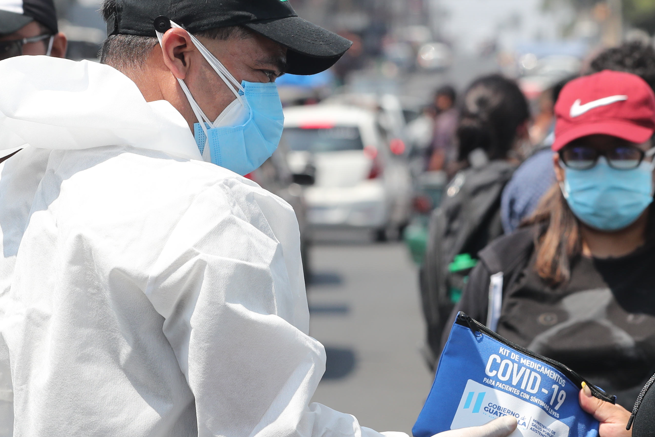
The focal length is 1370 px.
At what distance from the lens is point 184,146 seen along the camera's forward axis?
2059 millimetres

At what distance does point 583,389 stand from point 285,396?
787 mm

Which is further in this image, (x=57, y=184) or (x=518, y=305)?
(x=518, y=305)

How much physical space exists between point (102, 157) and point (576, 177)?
4.97ft

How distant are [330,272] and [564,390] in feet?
49.2

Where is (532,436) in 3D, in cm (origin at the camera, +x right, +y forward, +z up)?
(36, 240, -39)

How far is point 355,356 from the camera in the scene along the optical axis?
462 inches

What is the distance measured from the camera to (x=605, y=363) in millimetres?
3042

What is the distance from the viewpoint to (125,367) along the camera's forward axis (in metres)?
1.91

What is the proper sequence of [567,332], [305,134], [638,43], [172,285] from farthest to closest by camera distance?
[305,134]
[638,43]
[567,332]
[172,285]

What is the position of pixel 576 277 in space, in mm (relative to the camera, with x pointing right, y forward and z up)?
(587, 3198, -138)

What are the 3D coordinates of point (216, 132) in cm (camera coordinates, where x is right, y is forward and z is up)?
(-18, 222, 14)

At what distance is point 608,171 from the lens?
3.20 metres

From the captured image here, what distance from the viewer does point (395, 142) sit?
2233 centimetres

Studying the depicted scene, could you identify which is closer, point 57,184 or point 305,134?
point 57,184

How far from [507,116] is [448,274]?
5.27 feet

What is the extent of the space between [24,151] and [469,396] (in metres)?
0.89

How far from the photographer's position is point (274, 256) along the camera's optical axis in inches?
75.2

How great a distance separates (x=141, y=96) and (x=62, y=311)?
349mm

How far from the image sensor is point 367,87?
51518 millimetres

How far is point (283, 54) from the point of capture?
226 cm

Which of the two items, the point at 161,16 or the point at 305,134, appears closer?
the point at 161,16

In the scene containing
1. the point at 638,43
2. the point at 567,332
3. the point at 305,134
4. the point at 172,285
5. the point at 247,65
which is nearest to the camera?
the point at 172,285
